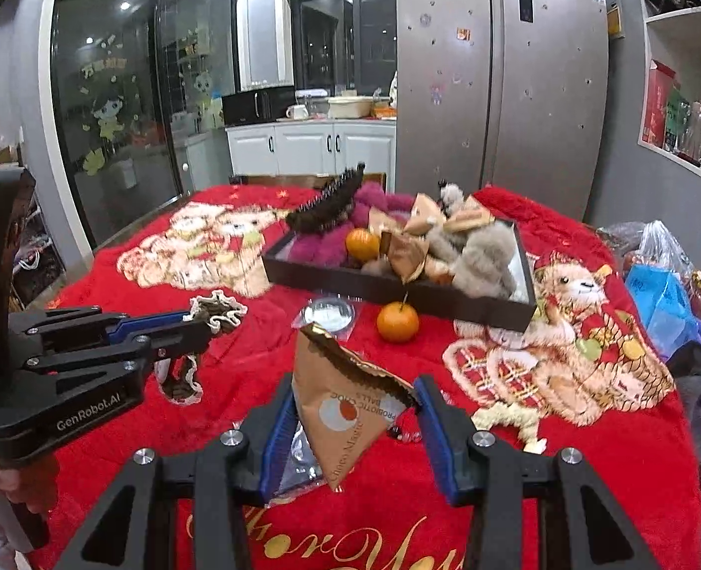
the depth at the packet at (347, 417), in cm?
9.6 cm

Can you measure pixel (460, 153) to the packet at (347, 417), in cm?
128.7 cm

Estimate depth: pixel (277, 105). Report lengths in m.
1.790 m

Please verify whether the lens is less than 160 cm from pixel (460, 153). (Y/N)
Y

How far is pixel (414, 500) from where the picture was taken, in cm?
16.3 cm

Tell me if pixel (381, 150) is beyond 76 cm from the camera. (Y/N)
Y

